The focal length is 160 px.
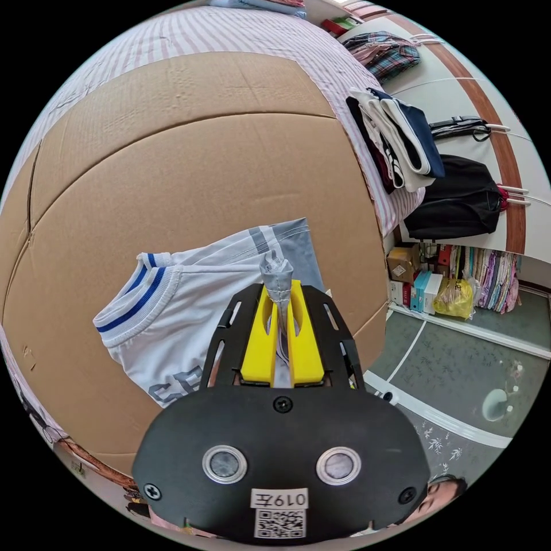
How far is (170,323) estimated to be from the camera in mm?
179

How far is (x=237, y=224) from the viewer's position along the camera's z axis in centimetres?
20.8

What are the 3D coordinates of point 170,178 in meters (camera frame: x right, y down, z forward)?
(-0.140, -0.131, 0.161)

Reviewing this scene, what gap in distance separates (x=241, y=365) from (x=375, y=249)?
387 mm

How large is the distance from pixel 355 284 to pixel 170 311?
33.8 cm

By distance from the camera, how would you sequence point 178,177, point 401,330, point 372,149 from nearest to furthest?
point 178,177
point 372,149
point 401,330

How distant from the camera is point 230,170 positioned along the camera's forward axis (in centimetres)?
19.3

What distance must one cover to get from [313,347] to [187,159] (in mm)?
258

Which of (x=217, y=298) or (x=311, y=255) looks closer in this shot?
(x=217, y=298)

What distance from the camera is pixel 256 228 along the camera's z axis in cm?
21.1

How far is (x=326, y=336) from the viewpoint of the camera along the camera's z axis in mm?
78

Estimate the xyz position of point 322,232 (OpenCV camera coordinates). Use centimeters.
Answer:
(7.9, -8.0, 26.7)

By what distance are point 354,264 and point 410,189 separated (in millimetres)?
289

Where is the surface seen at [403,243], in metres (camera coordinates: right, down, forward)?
(1.351, -0.375, 1.403)

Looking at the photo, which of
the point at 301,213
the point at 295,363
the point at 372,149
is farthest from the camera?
the point at 372,149

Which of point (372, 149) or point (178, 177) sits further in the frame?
point (372, 149)

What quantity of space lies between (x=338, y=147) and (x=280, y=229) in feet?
0.83

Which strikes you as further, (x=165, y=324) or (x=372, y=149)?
(x=372, y=149)

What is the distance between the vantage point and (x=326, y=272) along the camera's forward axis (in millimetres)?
281

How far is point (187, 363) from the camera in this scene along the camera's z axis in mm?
194

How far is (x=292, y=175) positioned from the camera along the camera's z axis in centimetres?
23.3

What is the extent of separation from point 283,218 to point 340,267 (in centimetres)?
14.5

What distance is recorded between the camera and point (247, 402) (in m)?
0.05
